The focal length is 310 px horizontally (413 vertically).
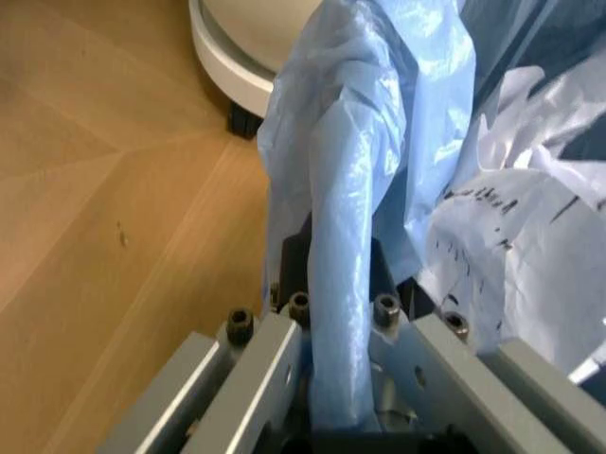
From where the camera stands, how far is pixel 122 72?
560 millimetres

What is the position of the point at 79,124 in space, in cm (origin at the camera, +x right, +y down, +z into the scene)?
(-37.3, -13.3, 51.0)

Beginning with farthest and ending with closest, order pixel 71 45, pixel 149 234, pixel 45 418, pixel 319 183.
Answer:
1. pixel 71 45
2. pixel 149 234
3. pixel 45 418
4. pixel 319 183

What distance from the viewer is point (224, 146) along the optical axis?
1.736 ft

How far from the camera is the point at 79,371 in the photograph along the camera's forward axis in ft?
1.253

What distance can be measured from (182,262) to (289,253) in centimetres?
36.9

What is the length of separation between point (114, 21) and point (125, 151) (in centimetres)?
25.2

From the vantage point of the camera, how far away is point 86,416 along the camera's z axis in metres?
0.366

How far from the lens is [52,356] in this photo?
0.385 meters

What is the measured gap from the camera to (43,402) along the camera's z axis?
0.366 metres

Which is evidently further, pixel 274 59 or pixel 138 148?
pixel 138 148

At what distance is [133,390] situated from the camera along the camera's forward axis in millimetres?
382

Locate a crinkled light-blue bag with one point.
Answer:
[360,188]

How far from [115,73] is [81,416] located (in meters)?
0.435

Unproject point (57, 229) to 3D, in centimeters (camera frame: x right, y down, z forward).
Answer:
(-35.5, -0.2, 44.2)

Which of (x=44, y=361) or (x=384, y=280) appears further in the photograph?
(x=44, y=361)

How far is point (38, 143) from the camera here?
19.25 inches

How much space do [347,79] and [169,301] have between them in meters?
0.393
